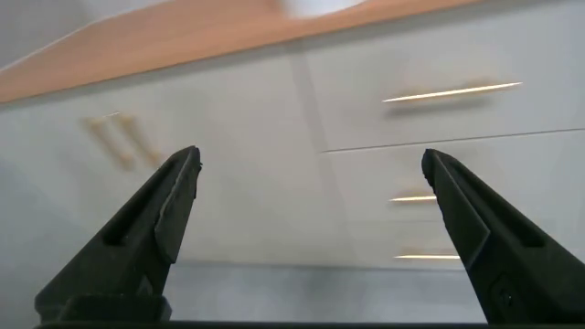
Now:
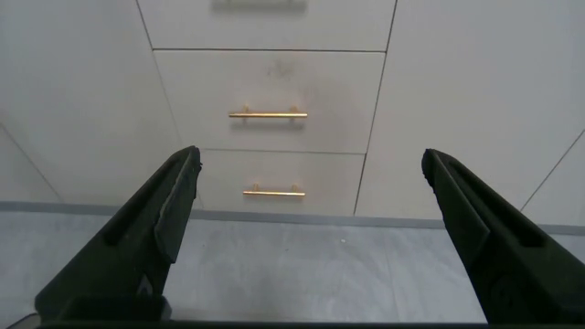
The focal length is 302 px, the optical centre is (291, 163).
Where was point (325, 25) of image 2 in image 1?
[496, 130]
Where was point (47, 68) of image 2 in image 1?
[228, 184]
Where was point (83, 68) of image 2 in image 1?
[257, 182]
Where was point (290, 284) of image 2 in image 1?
out of view
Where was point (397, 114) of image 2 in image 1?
[569, 193]
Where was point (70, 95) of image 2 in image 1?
[243, 200]
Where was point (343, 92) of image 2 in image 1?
[507, 180]
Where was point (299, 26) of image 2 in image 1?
[467, 134]
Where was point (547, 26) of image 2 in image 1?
out of view
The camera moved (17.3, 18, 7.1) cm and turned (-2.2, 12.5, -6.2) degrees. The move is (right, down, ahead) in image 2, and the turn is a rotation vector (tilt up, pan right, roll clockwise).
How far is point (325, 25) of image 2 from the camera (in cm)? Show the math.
Match in image 1: (496, 130)
Lens distortion: small
With the camera's turn undone = (496, 130) rotated by (2.2, -12.5, 6.2) degrees = (414, 139)
Disparity in y = 139 - 25 = 114 px
Pixels from centre = 139 - 163 = -24 px
Depth = (focal length * move down - pixels from centre * move ahead) / disparity = (302 * 18 - (-24) * 7.1) / 114 = (5436 - (-170.4)) / 114 = 5606.4 / 114 = 49.2 cm
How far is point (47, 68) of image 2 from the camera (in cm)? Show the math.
Match in image 1: (228, 184)
Lens distortion: small
With the camera's turn undone = (228, 184) rotated by (2.2, -12.5, 6.2) degrees = (154, 162)
Disparity in x = 154 - 47 = 107 px
Pixels from centre = 154 - 291 = -137 px
Depth = (focal length * move right - pixels from centre * move ahead) / disparity = (302 * 17.3 - (-137) * 7.1) / 107 = (5224.6 - (-972.7)) / 107 = 6197.3 / 107 = 57.9 cm
